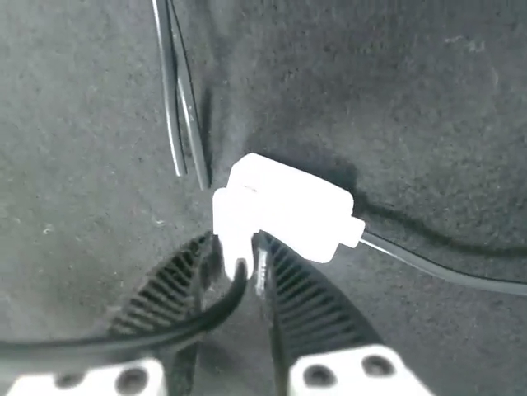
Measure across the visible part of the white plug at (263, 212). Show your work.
True span ~ 5.4 cm
Endpoints: (214, 222), (351, 195)
Span in pixels = sqrt((351 - 214)**2 + (222 - 195)**2) = 140 px
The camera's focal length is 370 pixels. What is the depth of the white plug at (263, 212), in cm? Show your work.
Depth = focal length * true span / span in pixels = 370 * 5.4 / 140 = 14.3 cm
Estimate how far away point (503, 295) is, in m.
0.161
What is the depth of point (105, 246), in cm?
19.4
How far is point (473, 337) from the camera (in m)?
0.173
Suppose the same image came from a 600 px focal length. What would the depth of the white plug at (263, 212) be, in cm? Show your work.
Depth = focal length * true span / span in pixels = 600 * 5.4 / 140 = 23.1 cm
